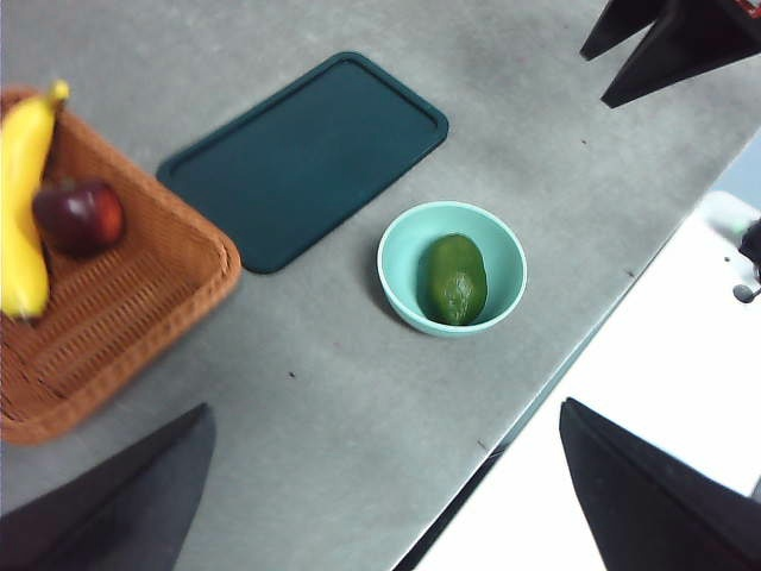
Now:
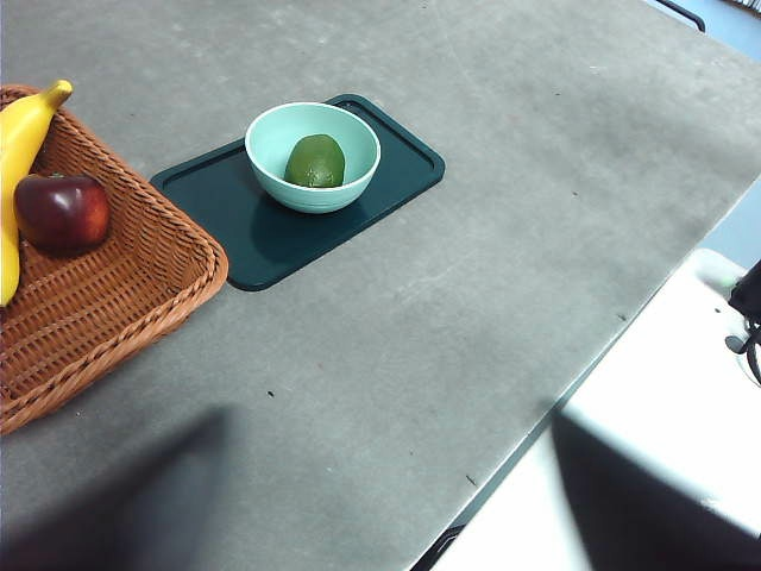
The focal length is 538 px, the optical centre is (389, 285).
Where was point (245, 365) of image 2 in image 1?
[266, 349]
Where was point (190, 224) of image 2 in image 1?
[200, 219]
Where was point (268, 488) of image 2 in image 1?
[296, 463]
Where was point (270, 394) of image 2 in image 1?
[291, 375]
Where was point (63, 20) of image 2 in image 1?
out of view
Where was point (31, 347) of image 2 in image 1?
[68, 347]
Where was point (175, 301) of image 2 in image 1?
[194, 299]
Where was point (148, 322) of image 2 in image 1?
[171, 321]
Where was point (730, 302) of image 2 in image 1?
[741, 250]
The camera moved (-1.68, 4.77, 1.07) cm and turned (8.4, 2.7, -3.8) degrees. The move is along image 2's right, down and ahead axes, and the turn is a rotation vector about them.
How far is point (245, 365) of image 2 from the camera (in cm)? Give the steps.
Same point in image 1: (266, 349)
Lens distortion: small
Corrected for the turn = (266, 349) rotated by (-8.4, -2.7, 3.8) degrees = (228, 423)
Shift in y = 423 − 365 = 58 px
Pixels from centre = 423 − 285 = 138 px
Depth = (focal length × move down − pixels from centre × move ahead) / shift = (538 × 4.77 − 138 × 1.07) / 58 = (2566.26 − 147.66) / 58 = 2418.6 / 58 = 41.7 cm
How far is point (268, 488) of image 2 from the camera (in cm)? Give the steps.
Same point in image 1: (296, 463)
Lens distortion: small
Corrected for the turn = (296, 463) rotated by (-8.4, -2.7, 3.8) degrees = (248, 550)
Shift in y = 550 − 488 = 62 px
Pixels from centre = 550 − 285 = 265 px
Depth = (focal length × move down − pixels from centre × move ahead) / shift = (538 × 4.77 − 265 × 1.07) / 62 = (2566.26 − 283.55) / 62 = 2282.71 / 62 = 36.8 cm
